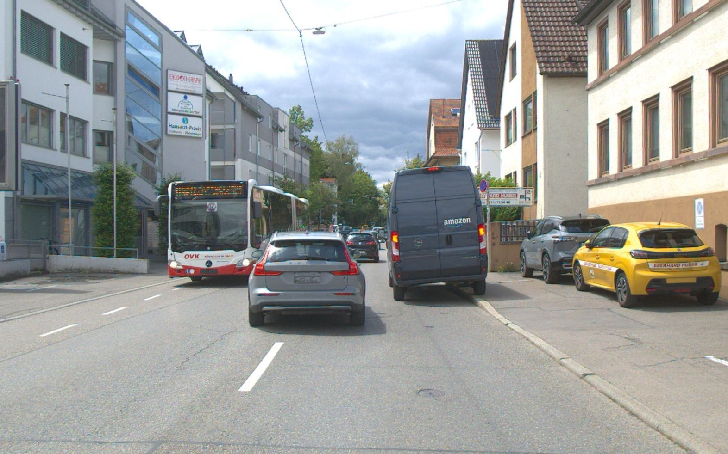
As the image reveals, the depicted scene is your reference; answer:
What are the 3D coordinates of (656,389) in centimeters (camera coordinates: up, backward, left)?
(-147, -711, -277)

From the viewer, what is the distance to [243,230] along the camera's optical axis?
2171 centimetres

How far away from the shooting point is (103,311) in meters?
14.9

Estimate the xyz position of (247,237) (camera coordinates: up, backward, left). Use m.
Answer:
(-0.30, -21.64, 3.37)

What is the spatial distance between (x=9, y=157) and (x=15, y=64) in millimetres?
8915

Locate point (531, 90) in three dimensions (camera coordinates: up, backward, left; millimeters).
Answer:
(5514, -31899, -7108)

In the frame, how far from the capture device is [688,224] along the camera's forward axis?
13.9 m

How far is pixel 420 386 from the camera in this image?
746cm

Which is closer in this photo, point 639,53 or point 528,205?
point 639,53

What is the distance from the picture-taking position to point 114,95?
3661 centimetres

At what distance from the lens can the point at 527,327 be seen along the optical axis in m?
11.8

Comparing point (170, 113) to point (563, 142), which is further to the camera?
point (170, 113)

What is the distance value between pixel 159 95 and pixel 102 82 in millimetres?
3170

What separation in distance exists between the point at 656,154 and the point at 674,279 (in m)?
6.59

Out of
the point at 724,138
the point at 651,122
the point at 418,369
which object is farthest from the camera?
the point at 651,122

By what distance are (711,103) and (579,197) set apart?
14.1 meters

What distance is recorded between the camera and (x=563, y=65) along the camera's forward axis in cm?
2925

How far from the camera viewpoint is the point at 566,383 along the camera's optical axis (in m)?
7.66

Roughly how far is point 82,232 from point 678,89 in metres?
25.6

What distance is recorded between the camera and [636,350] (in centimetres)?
942

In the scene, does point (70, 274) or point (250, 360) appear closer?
point (250, 360)

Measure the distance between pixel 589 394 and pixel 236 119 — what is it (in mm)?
56546

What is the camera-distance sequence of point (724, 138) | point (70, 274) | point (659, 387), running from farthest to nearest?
point (70, 274) → point (724, 138) → point (659, 387)
